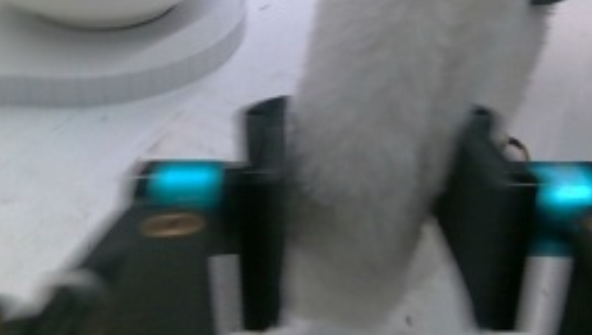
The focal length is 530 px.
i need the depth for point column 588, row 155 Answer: About 10.0 inches.
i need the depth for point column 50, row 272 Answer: About 6.8 inches.
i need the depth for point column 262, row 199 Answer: About 3.3 inches.
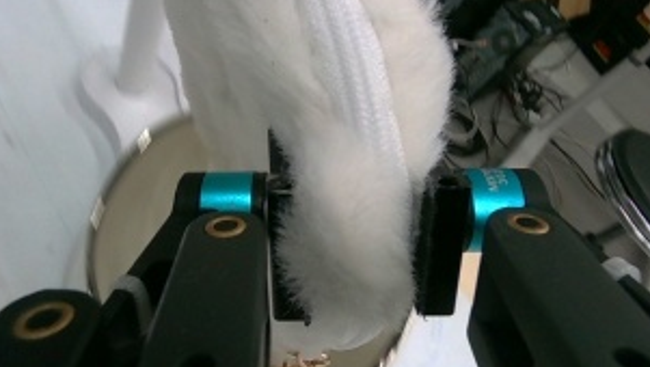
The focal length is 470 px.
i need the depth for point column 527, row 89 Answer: About 71.5 inches.
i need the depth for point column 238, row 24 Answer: About 3.9 inches.
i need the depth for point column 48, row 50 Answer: About 11.2 inches.
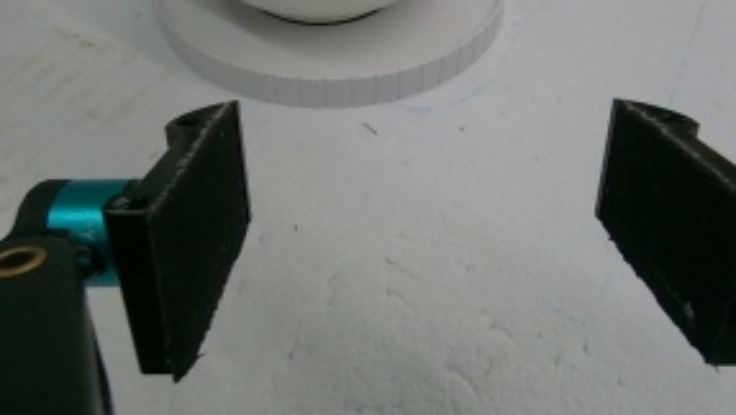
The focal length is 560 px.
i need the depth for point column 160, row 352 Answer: About 3.1 inches.
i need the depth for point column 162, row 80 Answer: About 9.2 inches.
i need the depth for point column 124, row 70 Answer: About 9.3 inches.
